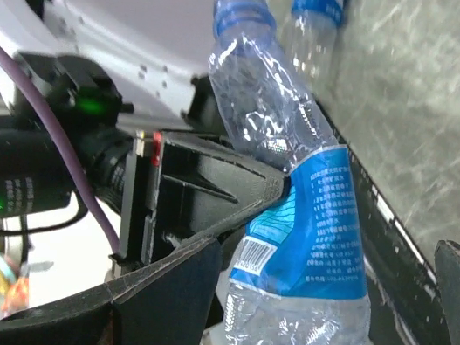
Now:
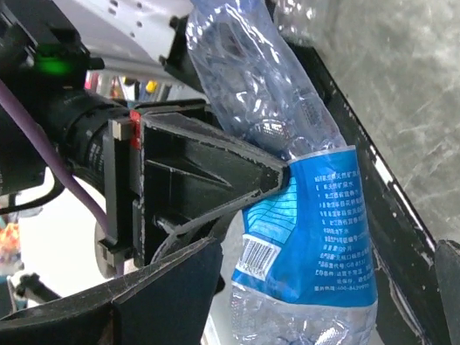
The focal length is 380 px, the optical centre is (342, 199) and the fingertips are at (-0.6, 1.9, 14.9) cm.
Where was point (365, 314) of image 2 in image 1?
[355, 311]
